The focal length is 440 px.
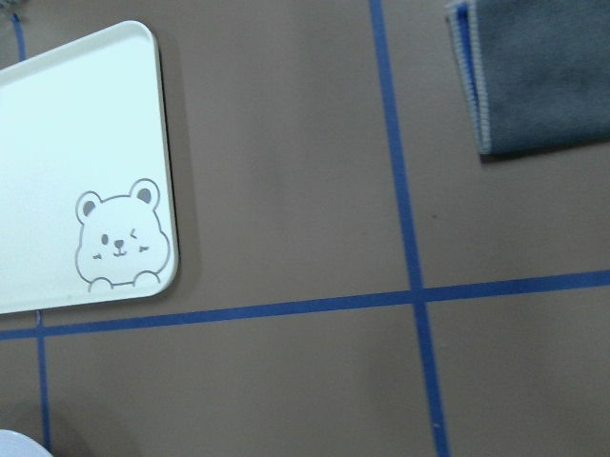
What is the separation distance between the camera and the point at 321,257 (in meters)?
0.356

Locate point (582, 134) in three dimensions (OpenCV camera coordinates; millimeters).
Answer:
(183, -61, 291)

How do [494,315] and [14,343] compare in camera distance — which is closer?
[494,315]

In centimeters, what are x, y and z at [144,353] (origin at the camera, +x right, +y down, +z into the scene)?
(-15.1, 11.9, 41.2)

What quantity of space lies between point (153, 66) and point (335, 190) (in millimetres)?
222

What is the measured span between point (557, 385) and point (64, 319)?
44.3 centimetres

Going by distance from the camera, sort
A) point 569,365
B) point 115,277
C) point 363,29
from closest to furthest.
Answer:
1. point 569,365
2. point 363,29
3. point 115,277

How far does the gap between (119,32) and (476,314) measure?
1.373ft

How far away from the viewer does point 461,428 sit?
31.1cm

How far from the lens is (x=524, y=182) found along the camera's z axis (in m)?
0.307

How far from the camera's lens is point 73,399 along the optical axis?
43.9 cm

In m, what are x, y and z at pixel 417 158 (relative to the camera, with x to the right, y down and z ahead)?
(0.085, -0.052, 0.334)

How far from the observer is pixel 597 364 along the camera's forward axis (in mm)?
285

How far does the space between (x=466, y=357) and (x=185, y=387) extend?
242mm

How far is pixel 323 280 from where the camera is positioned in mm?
354

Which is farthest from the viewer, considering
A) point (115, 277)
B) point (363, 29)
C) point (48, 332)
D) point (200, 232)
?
point (48, 332)

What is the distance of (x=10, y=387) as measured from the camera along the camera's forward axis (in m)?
0.472

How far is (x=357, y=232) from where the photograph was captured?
0.346m

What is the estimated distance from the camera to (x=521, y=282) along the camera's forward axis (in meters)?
0.304

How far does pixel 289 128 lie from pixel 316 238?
0.319ft

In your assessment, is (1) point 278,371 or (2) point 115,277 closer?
(1) point 278,371

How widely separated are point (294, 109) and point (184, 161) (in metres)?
0.116

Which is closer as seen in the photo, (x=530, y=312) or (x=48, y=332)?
(x=530, y=312)
